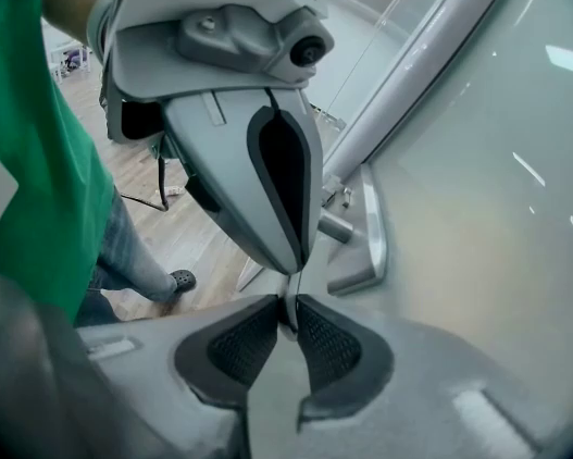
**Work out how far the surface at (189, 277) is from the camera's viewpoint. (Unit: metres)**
0.892

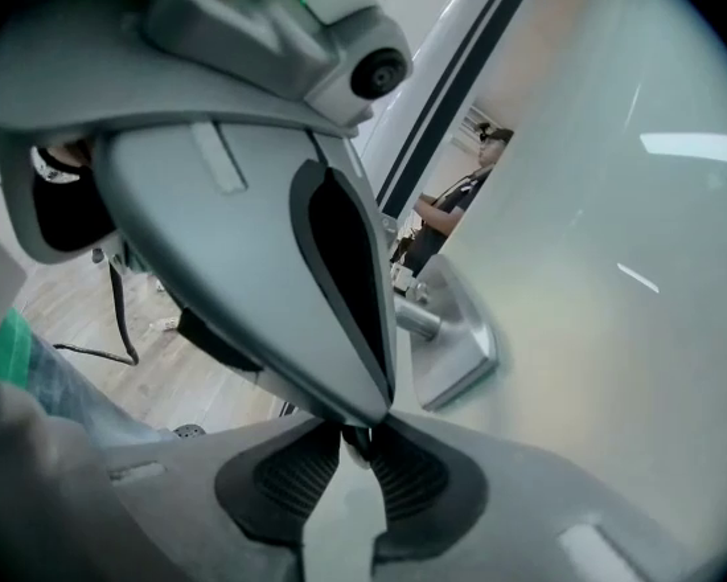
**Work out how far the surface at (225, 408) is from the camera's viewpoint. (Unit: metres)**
0.740

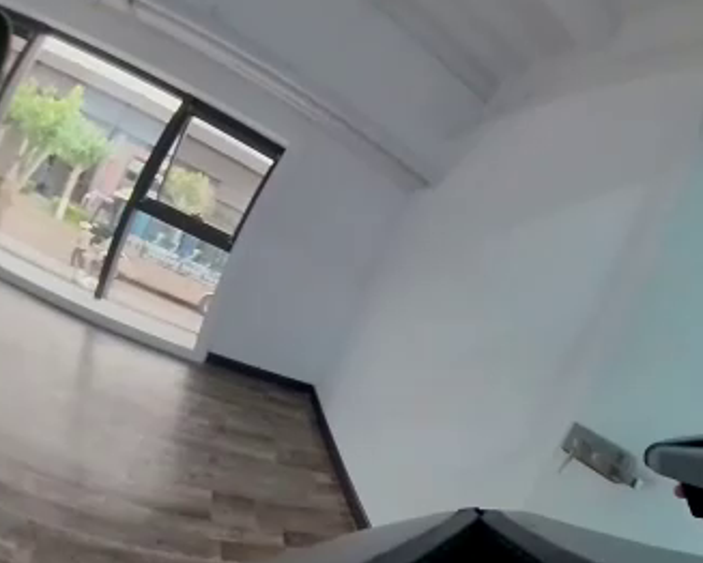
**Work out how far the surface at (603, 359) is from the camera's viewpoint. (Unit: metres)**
0.622

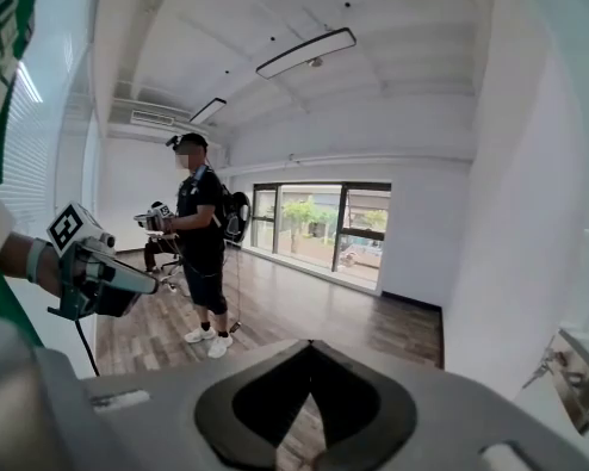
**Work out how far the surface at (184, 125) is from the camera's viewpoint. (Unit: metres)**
3.455

